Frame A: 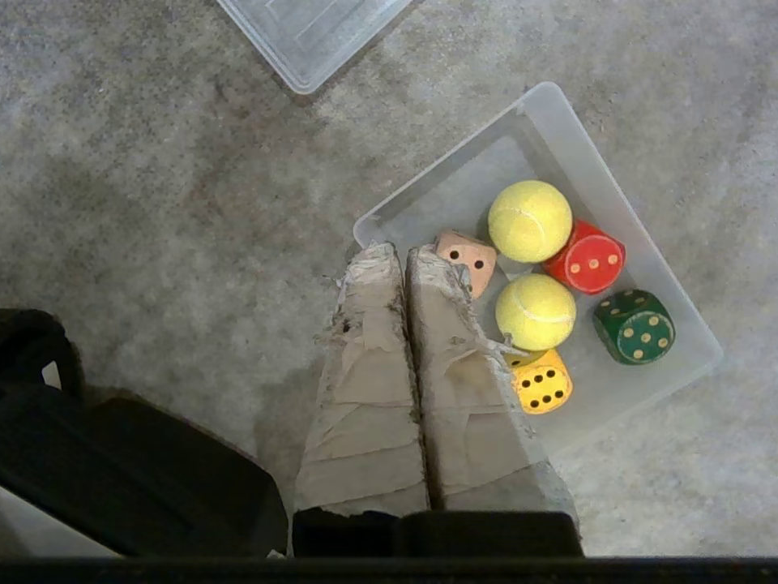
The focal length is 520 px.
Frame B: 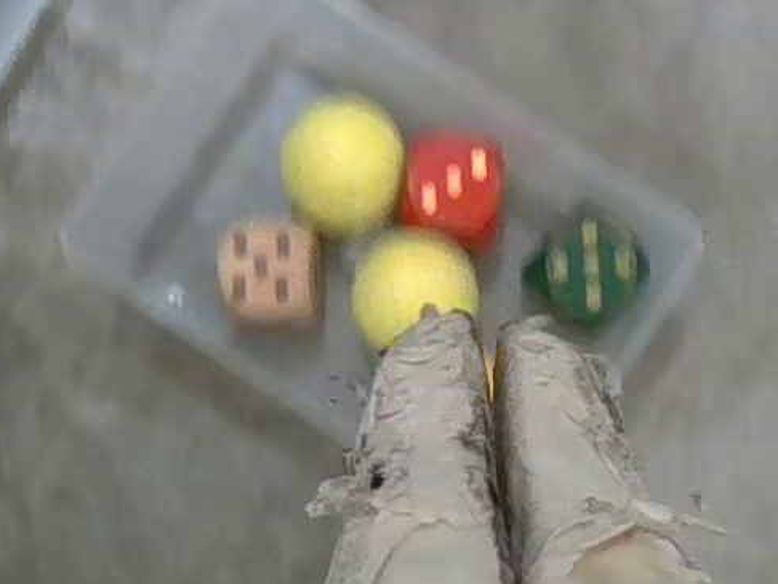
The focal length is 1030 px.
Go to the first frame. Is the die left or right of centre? right
